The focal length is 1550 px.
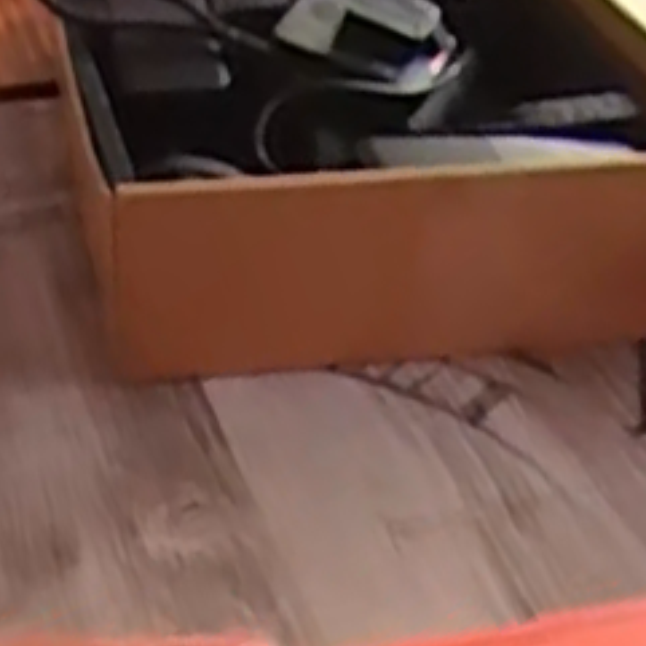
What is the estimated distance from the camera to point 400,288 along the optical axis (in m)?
0.619

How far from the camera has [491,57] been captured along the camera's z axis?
798 millimetres

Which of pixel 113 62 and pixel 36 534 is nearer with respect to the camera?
pixel 36 534

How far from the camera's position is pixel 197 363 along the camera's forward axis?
616 mm

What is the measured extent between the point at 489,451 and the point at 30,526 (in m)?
0.174

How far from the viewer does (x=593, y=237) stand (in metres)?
0.629

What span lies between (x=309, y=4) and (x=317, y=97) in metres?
0.090

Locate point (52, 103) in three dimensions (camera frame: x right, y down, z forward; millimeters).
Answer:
(-155, -126, 885)

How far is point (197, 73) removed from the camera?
77.1cm

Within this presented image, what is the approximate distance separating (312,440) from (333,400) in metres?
0.031

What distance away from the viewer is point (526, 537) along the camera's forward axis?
1.794 feet

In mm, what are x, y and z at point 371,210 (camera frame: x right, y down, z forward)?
(18, -42, 591)

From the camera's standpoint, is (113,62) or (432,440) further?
(113,62)

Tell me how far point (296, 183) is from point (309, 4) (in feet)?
0.692

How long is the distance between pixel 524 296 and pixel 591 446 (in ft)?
0.242

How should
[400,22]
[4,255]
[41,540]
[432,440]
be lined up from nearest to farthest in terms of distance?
[41,540] → [432,440] → [4,255] → [400,22]

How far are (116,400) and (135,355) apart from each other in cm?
1.9

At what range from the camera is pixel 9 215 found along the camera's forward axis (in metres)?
0.745

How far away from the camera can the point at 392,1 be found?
2.544 feet

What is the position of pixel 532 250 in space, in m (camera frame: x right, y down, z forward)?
(0.082, -0.028, 0.625)

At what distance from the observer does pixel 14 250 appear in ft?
2.254

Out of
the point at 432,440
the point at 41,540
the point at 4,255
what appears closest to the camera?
the point at 41,540

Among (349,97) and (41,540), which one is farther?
(349,97)
